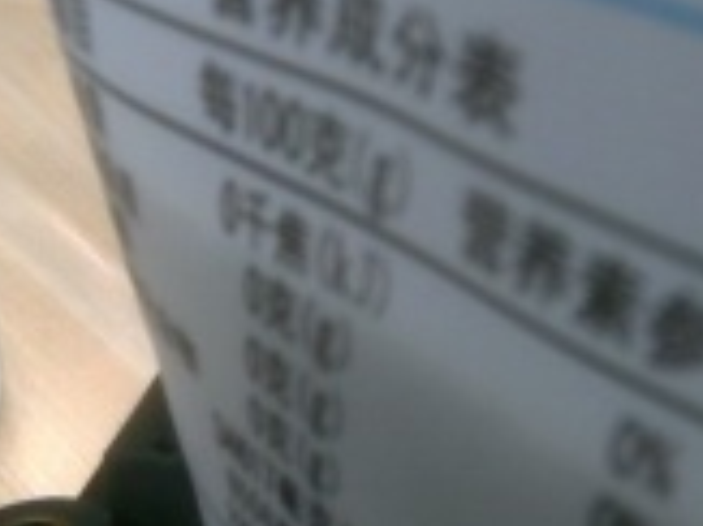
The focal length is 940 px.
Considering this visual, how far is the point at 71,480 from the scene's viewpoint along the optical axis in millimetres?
172

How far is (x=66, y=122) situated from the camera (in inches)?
10.29

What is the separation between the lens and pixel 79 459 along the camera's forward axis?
0.176 meters

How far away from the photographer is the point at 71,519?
0.078 m

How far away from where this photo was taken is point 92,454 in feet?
0.580

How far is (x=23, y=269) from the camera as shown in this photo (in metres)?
0.215

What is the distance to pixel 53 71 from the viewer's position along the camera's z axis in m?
0.281
